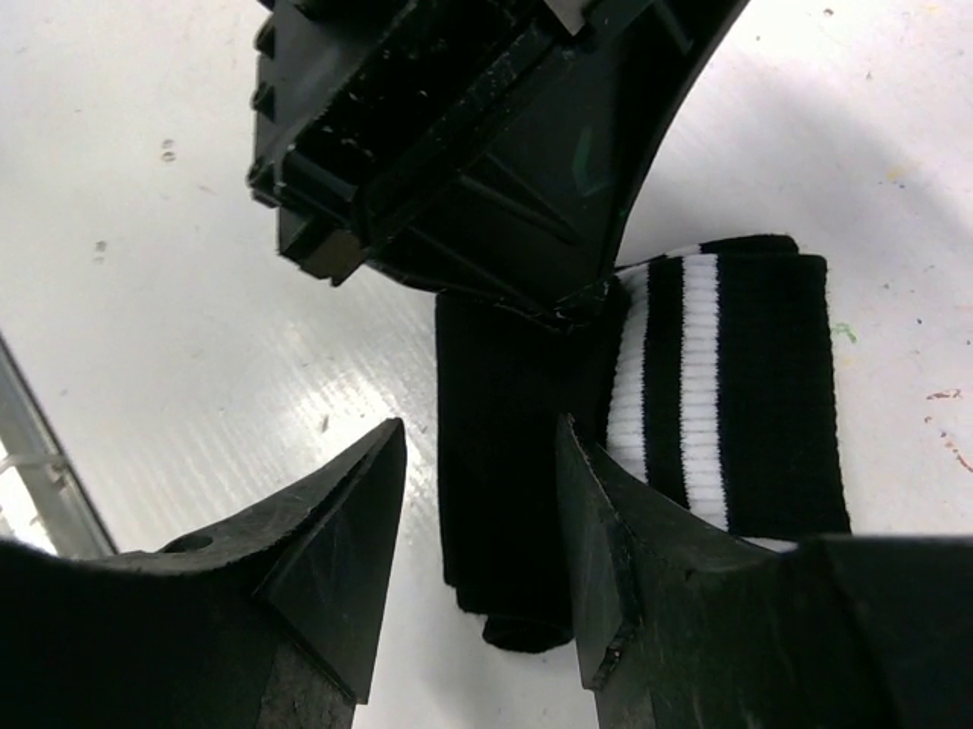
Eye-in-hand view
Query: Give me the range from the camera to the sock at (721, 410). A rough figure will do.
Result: 0.15 m
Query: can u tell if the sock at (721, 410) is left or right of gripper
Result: right
